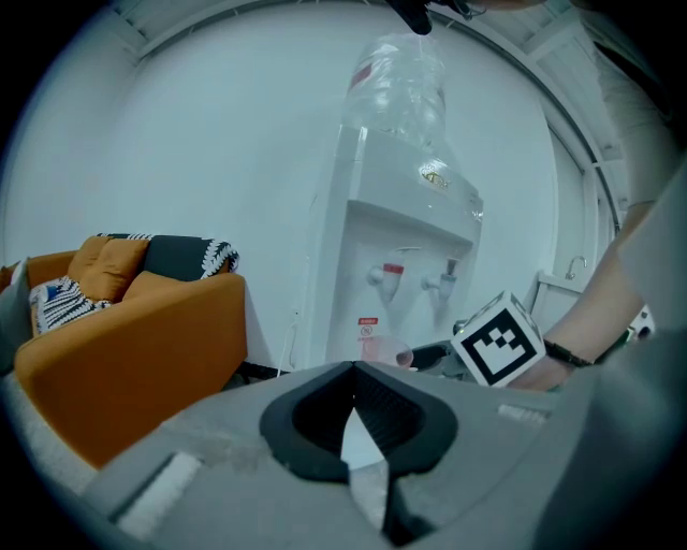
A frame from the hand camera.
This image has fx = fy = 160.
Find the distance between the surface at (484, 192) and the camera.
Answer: Seen from the camera, the surface at (484, 192) lies at a depth of 60.3 cm.
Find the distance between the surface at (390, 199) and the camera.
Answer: Seen from the camera, the surface at (390, 199) lies at a depth of 19.2 cm.
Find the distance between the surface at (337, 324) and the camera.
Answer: Seen from the camera, the surface at (337, 324) lies at a depth of 23.5 cm.
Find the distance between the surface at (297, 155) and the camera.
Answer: Seen from the camera, the surface at (297, 155) lies at a depth of 51.9 cm.
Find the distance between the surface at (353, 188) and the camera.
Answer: Seen from the camera, the surface at (353, 188) lies at a depth of 17.9 cm.
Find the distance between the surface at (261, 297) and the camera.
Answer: Seen from the camera, the surface at (261, 297) lies at a depth of 60.4 cm.
